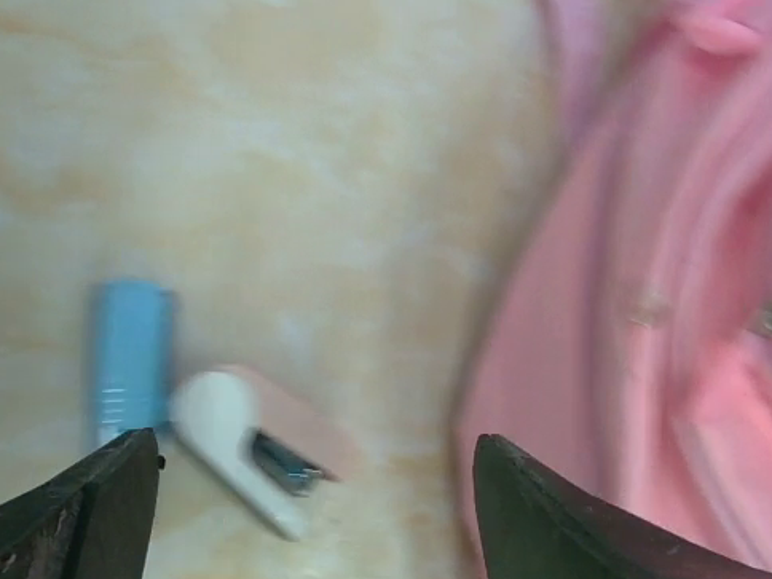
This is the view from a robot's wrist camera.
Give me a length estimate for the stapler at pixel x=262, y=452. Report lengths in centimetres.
About 5.6 centimetres, I think.
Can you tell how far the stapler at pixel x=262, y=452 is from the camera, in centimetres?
Close to 22.9 centimetres.
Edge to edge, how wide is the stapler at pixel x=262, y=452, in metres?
I'd say 0.036 metres.
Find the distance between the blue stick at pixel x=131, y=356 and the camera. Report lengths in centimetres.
Maybe 22.4 centimetres.
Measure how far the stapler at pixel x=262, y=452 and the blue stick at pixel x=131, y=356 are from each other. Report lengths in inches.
I get 2.1 inches.
